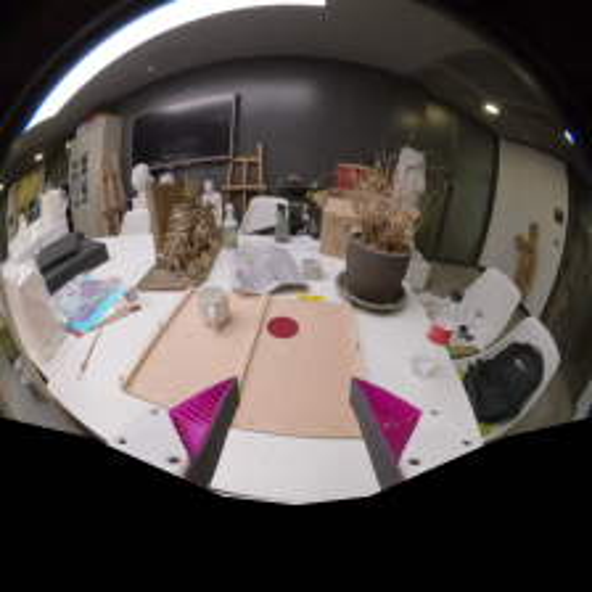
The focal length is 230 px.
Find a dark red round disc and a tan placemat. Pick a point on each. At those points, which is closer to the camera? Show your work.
Dark red round disc: pixel (284, 326), depth: about 64.0 cm
Tan placemat: pixel (299, 371), depth: about 51.4 cm
Compare the depths: 51.4 < 64.0
Closer to the camera: tan placemat
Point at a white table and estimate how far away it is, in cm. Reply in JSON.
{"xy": [292, 471], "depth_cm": 31.3}
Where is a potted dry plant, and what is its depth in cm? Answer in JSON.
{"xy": [379, 260], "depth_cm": 64.6}
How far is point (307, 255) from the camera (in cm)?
108.6
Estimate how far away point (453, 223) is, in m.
2.755
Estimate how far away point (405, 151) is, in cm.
180.8
